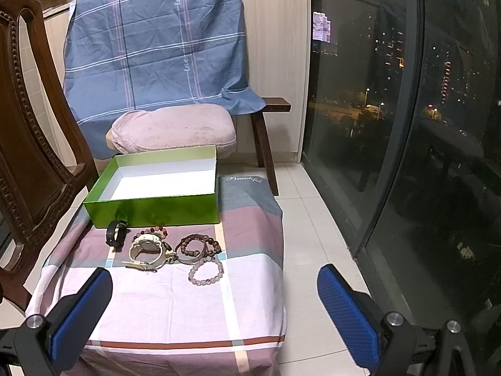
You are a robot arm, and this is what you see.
Question: To push the green box at 165,186 off the farther of the photo's left and right edges, which side of it do I poke, right or left?
Answer: Left

Question: Which half of a mirrored copy of this photo contains the part of the blue checked cloth at 152,42, right or left?
Answer: Right

